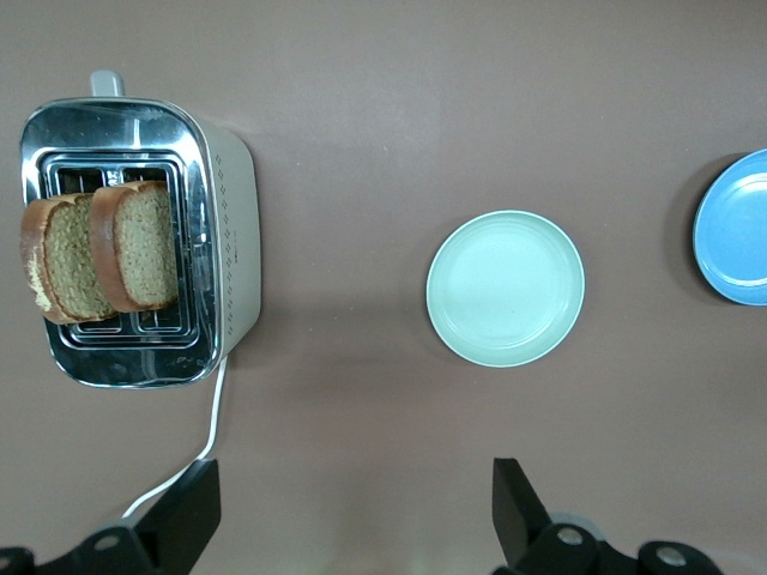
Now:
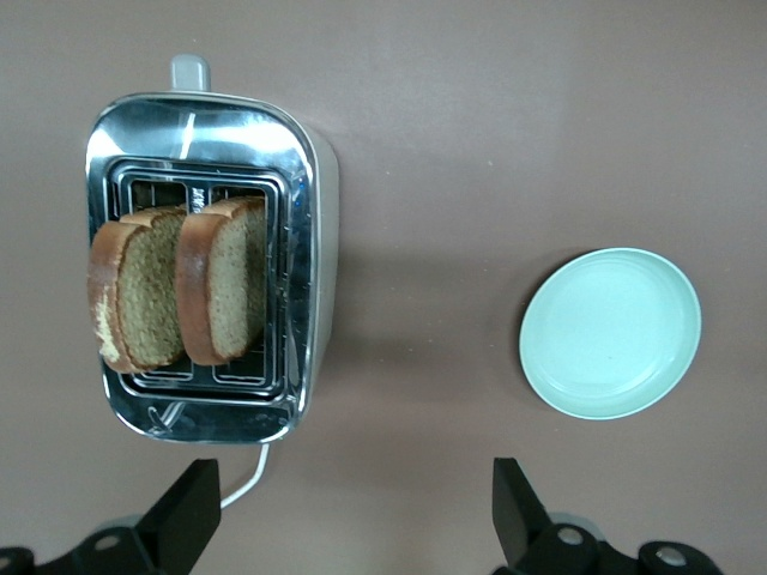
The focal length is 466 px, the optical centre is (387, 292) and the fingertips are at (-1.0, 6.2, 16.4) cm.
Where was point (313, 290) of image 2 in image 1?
[214, 248]
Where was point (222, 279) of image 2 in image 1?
[133, 239]
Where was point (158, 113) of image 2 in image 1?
[75, 113]
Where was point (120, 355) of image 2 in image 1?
[52, 304]
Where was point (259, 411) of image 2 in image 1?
[179, 355]
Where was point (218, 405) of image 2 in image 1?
[144, 352]
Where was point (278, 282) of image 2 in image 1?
[185, 244]
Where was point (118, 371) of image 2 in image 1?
[54, 323]
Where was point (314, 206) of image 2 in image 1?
[208, 180]
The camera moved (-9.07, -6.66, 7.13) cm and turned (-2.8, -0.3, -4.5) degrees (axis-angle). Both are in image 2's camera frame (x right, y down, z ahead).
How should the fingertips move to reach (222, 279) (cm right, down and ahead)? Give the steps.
Match in image 1: (133, 239)
Lens distortion: small
Without the rotation = (133, 239) rotated by (2.8, 0.3, 4.5) degrees = (140, 196)
Shift in y = 196 - 279 = -83 px
Pixels from centre = 196 - 292 = -96 px
Depth = (focal length × move down - pixels from centre × move ahead) / shift = (466 × (-6.66) - (-96) × 7.13) / (-83) = (-3103.56 - (-684.48)) / (-83) = -2419.08 / (-83) = 29.1 cm
Right of the camera = (x - centre x) × depth / focal length = (222 - 387) × 29.1 / 466 = -10.3 cm
Down from the camera = (y - centre y) × depth / focal length = (279 - 292) × 29.1 / 466 = -0.8 cm
From the fingertips = (right, down, depth) - fingertips = (-10.3, -0.8, 29.1) - (-1.0, 6.2, 16.4) = (-9.3, -7.0, 12.7) cm
Between the fingers? no
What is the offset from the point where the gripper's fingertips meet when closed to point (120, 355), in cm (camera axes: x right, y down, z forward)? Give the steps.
Match in image 1: (52, 304)
Lens distortion: small
Without the rotation = (52, 304) rotated by (2.8, 0.3, 4.5) degrees = (56, 255)
Shift in y = 255 - 355 = -100 px
Pixels from centre = 255 - 292 = -37 px
Depth = (focal length × move down - pixels from centre × move ahead) / shift = (466 × (-6.66) - (-37) × 7.13) / (-100) = (-3103.56 - (-263.81)) / (-100) = -2839.75 / (-100) = 28.4 cm
Right of the camera = (x - centre x) × depth / focal length = (120 - 387) × 28.4 / 466 = -16.3 cm
Down from the camera = (y - centre y) × depth / focal length = (355 - 292) × 28.4 / 466 = 3.8 cm
From the fingertips = (right, down, depth) - fingertips = (-16.3, 3.8, 28.4) - (-1.0, 6.2, 16.4) = (-15.3, -2.4, 12.0) cm
Between the fingers? no
